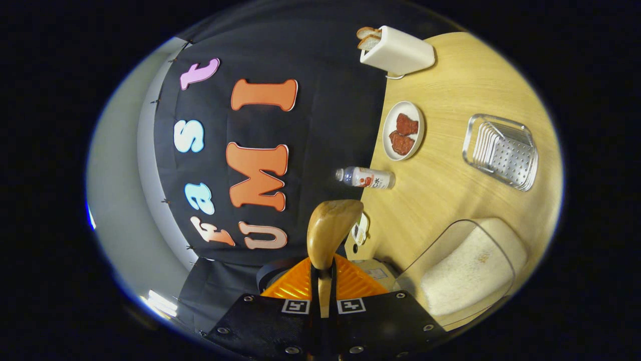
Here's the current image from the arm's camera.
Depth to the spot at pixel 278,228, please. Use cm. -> 80.0 cm
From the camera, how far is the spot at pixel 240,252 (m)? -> 0.816 m
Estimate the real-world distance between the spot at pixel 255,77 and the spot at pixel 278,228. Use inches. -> 32.6 in
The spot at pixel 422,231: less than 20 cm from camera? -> nope
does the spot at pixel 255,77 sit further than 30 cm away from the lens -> yep
